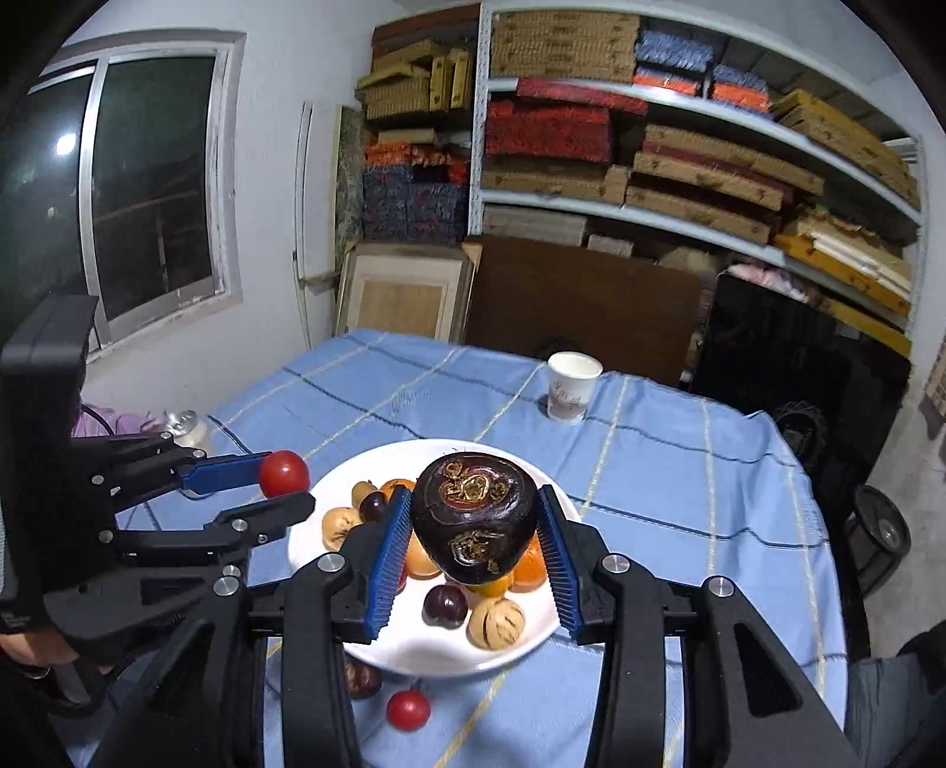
What's the distance from my viewpoint to the paper cup? Report lengths in centimetres.
=> The depth is 47.8 centimeters.
Can u tell how long the paper cup is
Report lengths in centimetres.
=> About 10.2 centimeters, I think.
the red cherry tomato at (284, 473) or the white plate nearer to camera
=> Pretty sure it's the red cherry tomato.
